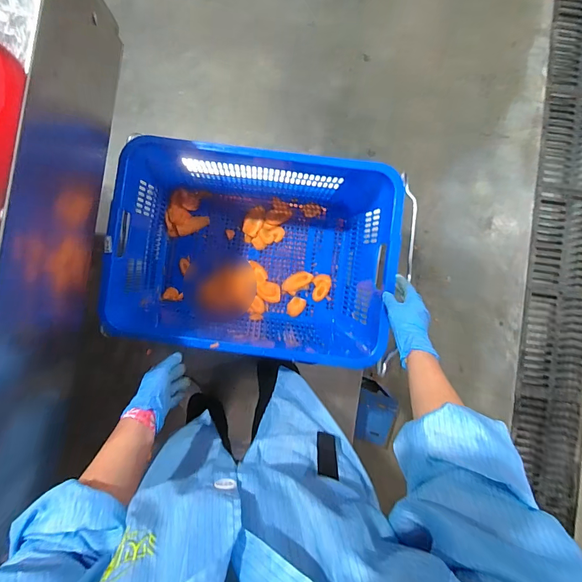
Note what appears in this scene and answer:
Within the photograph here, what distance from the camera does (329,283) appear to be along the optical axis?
3.359 feet

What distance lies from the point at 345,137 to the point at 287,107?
40.2 centimetres

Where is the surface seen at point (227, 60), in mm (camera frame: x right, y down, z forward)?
(-371, -1354, 1899)

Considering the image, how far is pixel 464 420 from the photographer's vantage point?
0.414 metres

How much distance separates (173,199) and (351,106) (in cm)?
155.5

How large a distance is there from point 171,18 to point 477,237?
7.669 feet

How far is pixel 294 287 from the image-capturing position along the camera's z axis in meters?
1.019

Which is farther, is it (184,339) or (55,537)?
(184,339)

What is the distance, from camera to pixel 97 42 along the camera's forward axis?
0.461 m

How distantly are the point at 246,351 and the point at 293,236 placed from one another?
0.401 m

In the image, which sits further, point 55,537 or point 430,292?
point 430,292

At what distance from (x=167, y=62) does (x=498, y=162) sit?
7.063ft

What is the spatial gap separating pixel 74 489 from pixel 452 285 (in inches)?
83.16

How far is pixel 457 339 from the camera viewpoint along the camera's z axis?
223.8cm

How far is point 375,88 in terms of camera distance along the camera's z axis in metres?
2.007

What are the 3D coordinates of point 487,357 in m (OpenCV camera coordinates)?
(1.108, 0.357, 2.205)

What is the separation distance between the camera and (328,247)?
40.48 inches

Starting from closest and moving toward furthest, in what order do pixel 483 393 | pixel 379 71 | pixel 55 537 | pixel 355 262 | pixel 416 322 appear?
pixel 55 537, pixel 416 322, pixel 355 262, pixel 379 71, pixel 483 393

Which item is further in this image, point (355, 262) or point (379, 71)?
point (379, 71)

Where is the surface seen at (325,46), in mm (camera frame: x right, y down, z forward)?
(200, -1426, 1928)

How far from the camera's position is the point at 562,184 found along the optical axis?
88.31 inches

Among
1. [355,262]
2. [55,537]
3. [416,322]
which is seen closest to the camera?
[55,537]

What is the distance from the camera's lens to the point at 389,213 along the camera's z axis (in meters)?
0.764
